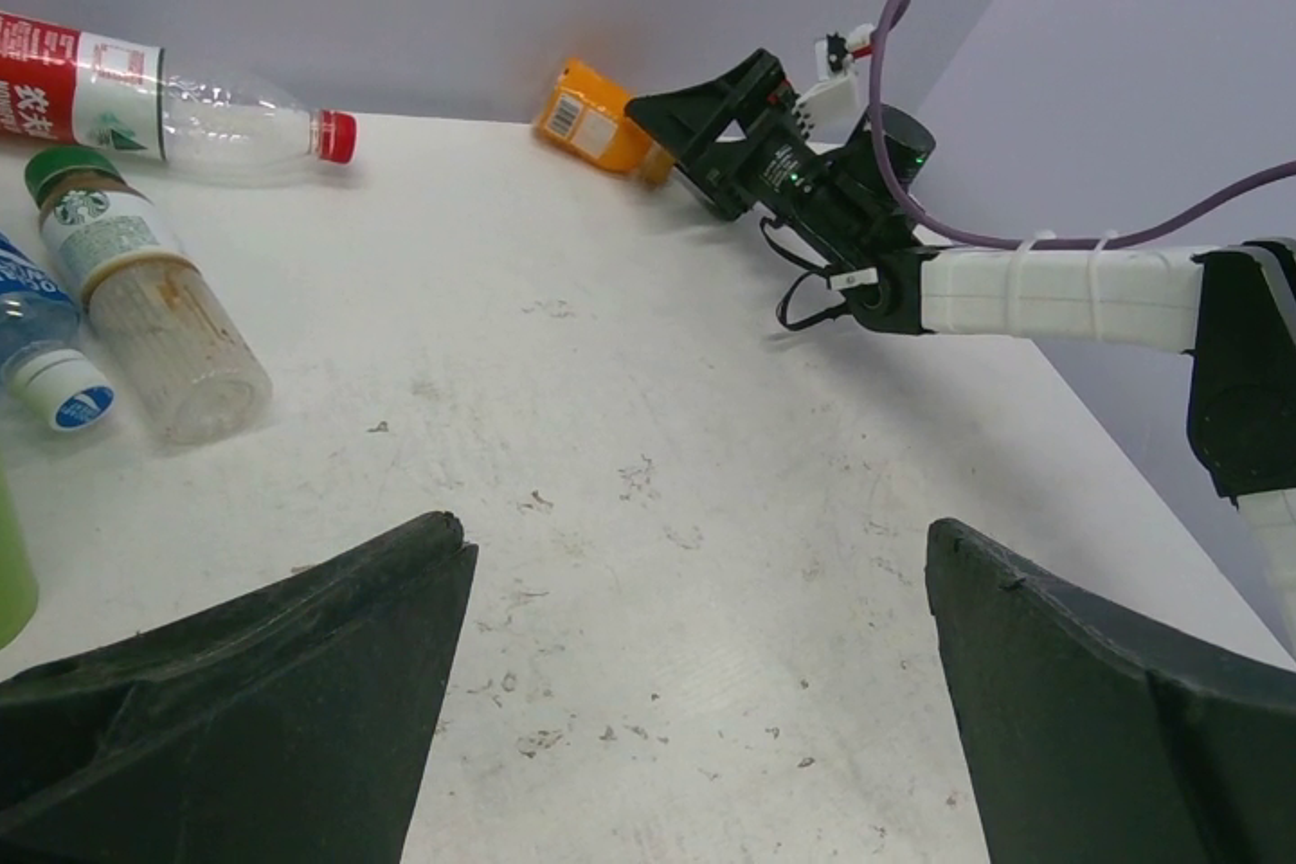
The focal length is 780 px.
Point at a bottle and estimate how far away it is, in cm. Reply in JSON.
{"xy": [164, 328], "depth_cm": 36.0}
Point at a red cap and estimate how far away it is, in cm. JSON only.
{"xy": [339, 125], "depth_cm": 49.5}
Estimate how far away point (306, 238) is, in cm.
48.6
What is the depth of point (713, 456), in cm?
52.7
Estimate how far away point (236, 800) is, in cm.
8.0
